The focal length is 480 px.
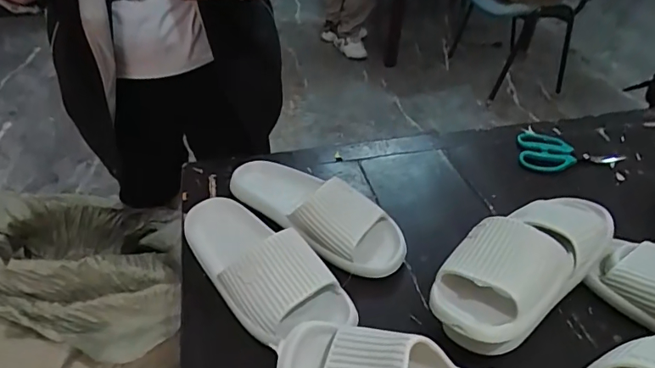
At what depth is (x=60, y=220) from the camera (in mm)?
1188

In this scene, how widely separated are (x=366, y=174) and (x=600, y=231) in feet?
1.072

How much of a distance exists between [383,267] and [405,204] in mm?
169

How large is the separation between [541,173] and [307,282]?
1.502ft

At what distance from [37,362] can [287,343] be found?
0.798 meters

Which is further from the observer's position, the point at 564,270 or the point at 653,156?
the point at 653,156

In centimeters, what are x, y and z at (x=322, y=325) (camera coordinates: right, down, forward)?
(-0.4, 13.3, 45.4)

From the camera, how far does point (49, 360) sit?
3.145 ft

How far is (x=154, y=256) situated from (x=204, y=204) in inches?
17.56

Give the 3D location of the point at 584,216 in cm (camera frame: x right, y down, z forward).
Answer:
(32.2, 4.1, 60.3)

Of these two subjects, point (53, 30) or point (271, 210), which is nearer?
point (271, 210)

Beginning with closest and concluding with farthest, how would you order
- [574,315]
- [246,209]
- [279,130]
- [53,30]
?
1. [574,315]
2. [246,209]
3. [53,30]
4. [279,130]

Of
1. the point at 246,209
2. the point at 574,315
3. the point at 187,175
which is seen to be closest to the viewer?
the point at 574,315

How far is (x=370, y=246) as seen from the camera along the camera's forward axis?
59.1cm

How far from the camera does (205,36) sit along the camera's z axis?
781 mm

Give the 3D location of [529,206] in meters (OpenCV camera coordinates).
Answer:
(0.263, 0.029, 0.627)

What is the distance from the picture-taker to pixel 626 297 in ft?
1.785

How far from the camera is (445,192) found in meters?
0.737

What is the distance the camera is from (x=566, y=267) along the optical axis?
504 millimetres

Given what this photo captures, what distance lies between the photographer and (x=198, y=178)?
737 millimetres

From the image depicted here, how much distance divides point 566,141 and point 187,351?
0.685 metres

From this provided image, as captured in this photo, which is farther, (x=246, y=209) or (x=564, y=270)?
(x=246, y=209)

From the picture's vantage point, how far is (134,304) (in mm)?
922
